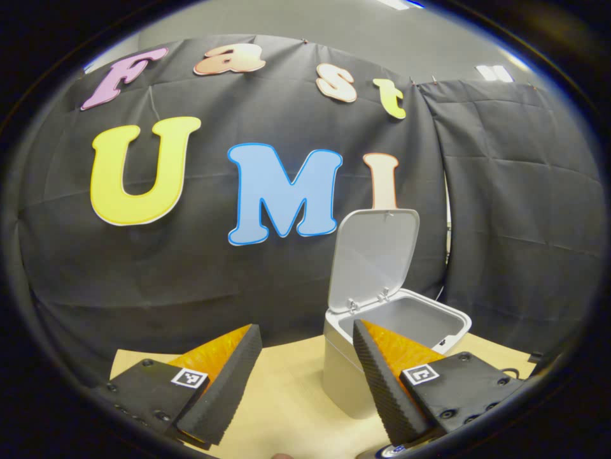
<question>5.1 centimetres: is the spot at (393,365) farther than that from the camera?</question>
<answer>Yep.</answer>
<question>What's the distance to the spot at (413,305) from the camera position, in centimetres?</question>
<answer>I'd estimate 35.3 centimetres.</answer>
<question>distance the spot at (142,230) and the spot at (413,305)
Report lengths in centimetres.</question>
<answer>About 68.6 centimetres apart.</answer>
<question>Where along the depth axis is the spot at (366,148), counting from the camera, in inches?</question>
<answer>I'd say 29.8 inches.</answer>
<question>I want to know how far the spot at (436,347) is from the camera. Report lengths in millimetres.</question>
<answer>206 millimetres from the camera.</answer>
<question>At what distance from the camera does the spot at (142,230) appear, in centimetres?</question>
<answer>Close to 42.0 centimetres.</answer>
